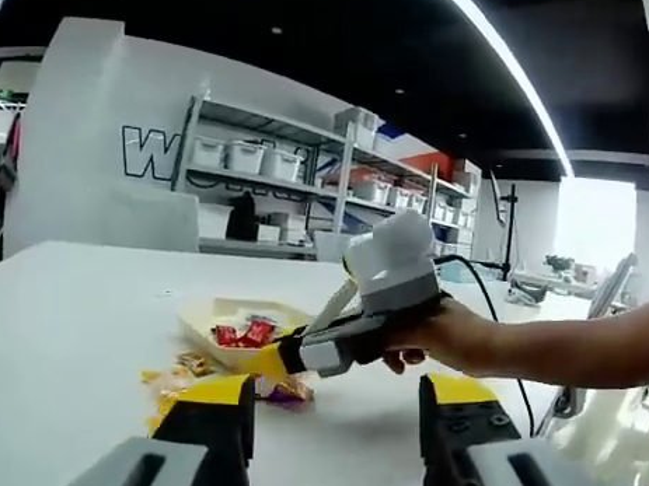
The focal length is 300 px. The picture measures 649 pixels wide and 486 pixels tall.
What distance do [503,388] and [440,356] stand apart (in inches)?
7.87

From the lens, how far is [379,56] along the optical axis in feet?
8.723

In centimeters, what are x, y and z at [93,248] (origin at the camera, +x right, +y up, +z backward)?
(-83.3, -1.6, -82.6)

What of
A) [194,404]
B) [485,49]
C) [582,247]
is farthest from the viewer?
[582,247]

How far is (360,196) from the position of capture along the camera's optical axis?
3304 mm

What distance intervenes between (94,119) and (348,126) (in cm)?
253.1

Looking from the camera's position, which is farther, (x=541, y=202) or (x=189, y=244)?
(x=541, y=202)

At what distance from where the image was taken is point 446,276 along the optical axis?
1.467 meters

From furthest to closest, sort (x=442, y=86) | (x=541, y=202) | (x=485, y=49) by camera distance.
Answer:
(x=541, y=202) → (x=442, y=86) → (x=485, y=49)

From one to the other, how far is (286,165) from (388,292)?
8.033 ft

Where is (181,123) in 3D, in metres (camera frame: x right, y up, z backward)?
(-1.386, 1.150, -2.459)

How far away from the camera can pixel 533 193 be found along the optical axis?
188.61 inches

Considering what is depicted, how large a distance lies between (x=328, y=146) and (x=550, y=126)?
2.903 metres

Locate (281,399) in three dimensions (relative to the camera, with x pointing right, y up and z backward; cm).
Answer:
(-4.4, -15.6, -26.4)

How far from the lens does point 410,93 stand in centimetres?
335.4

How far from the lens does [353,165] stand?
3734 mm

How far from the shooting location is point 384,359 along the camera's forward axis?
0.263 metres

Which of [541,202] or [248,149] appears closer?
[248,149]

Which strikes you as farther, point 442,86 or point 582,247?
point 582,247

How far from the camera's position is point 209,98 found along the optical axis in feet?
6.716

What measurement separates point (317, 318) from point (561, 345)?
0.221m

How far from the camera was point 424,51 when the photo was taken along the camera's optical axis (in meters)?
2.427

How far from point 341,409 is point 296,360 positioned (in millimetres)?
88
